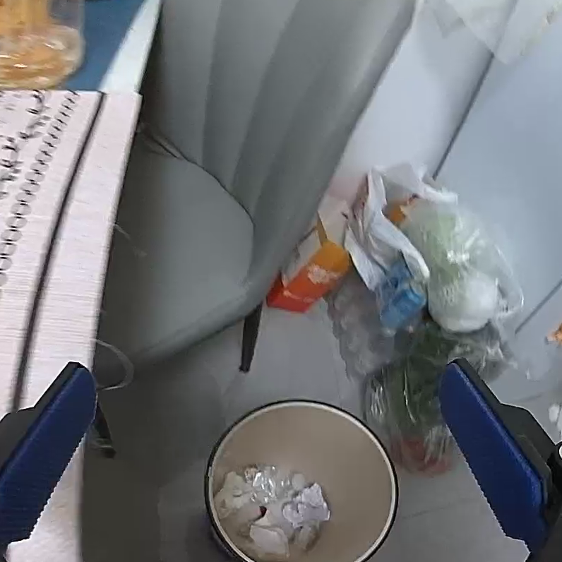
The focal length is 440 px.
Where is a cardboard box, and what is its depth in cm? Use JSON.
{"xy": [318, 265], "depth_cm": 102.7}
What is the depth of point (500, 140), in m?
0.850
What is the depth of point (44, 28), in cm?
34.4
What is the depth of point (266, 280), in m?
0.641
